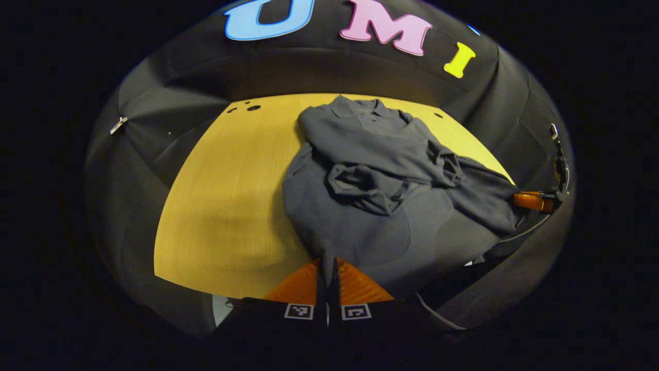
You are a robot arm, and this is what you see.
Is the surface at (298, 123) nearer to the camera than the surface at (277, 251), or the other way round?
A: the surface at (298, 123)
B: the surface at (277, 251)
B
Is the surface at (456, 119) nearer to the camera than the surface at (361, 168), or the other way round?
A: the surface at (456, 119)
B: the surface at (361, 168)
B
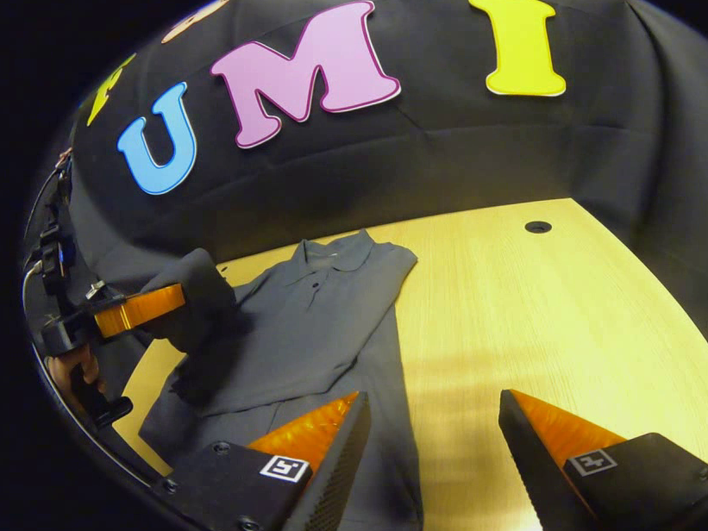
Is the surface at (350, 267) nearer to the camera than the surface at (244, 220), or the other way round?
A: the surface at (350, 267)
B: the surface at (244, 220)
A
Is the surface at (444, 382) nearer to the camera than the surface at (606, 203), or the other way round?
A: the surface at (606, 203)
B: the surface at (444, 382)
B
